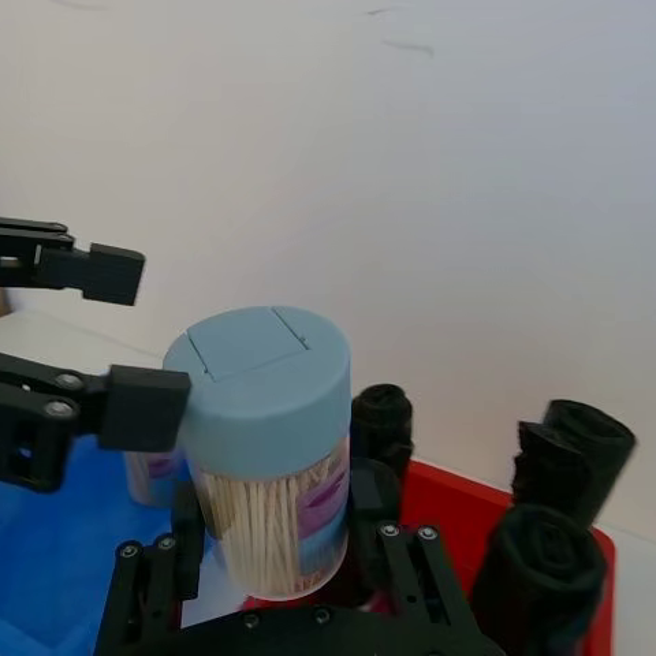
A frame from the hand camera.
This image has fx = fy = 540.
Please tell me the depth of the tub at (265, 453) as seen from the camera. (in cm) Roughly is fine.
It's roughly 12 cm from the lens.
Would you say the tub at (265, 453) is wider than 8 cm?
no
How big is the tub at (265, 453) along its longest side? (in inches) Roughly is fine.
It comes to about 3 in.
